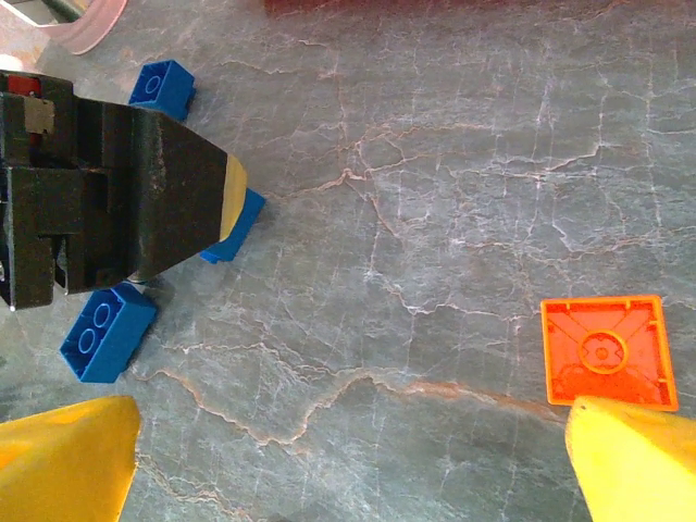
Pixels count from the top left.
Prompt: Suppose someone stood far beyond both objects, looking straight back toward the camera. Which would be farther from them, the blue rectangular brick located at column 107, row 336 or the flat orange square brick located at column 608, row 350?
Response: the flat orange square brick

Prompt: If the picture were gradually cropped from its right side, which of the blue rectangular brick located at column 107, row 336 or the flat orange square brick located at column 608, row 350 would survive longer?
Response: the blue rectangular brick

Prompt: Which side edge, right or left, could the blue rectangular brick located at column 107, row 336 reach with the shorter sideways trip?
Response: left

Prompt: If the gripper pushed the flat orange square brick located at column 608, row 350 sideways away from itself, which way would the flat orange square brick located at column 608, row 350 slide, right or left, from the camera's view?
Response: right

